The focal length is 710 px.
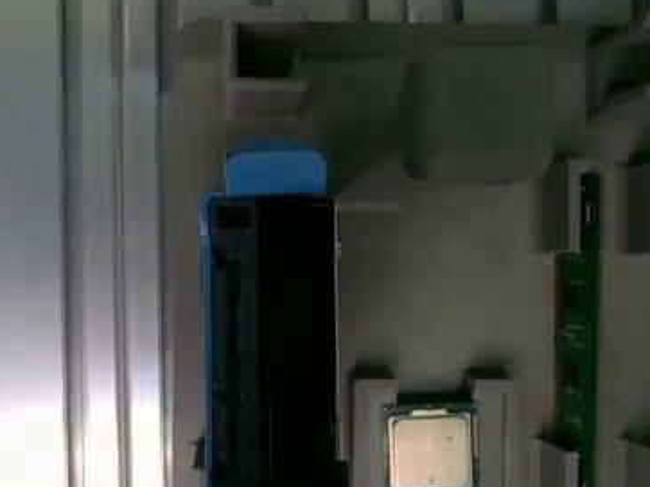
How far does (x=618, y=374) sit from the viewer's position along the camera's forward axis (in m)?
0.307

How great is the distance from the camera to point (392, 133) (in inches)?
11.72

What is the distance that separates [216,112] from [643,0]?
18.6cm

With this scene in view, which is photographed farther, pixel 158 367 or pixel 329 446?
pixel 158 367

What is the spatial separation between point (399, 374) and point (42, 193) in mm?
164

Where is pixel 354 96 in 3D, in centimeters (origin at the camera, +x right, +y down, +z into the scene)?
(1.1, -5.9, 29.6)

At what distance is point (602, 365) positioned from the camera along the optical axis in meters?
0.305

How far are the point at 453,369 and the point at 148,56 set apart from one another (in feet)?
0.586

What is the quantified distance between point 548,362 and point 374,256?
84 mm

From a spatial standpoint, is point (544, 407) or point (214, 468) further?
point (544, 407)

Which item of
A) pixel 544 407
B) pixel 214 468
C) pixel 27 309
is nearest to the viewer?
pixel 214 468

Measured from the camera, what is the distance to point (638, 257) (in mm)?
310

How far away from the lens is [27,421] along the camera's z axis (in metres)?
0.275

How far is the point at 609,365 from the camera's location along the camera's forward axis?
0.306m

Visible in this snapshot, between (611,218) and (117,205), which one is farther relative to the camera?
(611,218)

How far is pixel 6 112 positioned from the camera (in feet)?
0.917

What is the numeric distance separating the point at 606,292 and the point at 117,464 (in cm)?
21.3

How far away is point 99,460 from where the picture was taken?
0.279 m

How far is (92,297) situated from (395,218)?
128 mm

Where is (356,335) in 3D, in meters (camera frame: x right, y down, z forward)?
(0.012, 0.037, 0.290)

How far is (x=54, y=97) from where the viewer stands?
28.3 cm

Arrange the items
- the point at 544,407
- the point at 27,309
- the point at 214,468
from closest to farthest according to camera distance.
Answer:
the point at 214,468
the point at 27,309
the point at 544,407

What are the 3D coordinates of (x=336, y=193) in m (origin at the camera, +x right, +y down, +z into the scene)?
(0.004, -0.020, 0.293)
